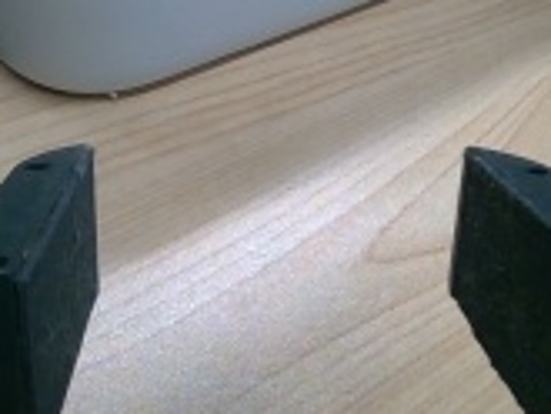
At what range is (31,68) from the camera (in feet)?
0.548

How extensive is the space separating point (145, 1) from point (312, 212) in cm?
6.1

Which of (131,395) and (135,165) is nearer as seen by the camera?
(131,395)

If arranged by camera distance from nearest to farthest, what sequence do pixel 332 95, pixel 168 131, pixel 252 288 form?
pixel 252 288 → pixel 168 131 → pixel 332 95

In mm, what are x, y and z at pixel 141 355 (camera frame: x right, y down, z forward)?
(-26, 28, 138)

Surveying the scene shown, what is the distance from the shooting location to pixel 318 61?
207 millimetres

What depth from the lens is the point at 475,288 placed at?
0.100 metres

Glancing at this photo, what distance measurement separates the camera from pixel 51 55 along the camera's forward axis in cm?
16.2

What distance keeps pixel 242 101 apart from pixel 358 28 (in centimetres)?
5.4

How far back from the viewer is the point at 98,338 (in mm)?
138

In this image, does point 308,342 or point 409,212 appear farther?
point 409,212

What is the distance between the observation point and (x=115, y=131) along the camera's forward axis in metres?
0.172

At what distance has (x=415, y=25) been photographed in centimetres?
22.9

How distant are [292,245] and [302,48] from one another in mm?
71

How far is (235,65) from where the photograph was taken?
0.197 m

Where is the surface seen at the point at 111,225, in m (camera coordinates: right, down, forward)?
(-0.036, 0.004, 0.155)

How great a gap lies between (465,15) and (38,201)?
190 millimetres

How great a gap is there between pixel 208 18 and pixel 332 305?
7.6 cm

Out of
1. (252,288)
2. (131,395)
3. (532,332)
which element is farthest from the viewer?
(252,288)

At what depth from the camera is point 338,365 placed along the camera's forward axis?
0.482ft

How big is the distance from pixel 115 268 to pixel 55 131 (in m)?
0.041

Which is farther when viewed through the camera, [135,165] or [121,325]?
[135,165]

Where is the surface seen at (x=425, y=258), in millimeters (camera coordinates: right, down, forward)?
(33, 11, 169)
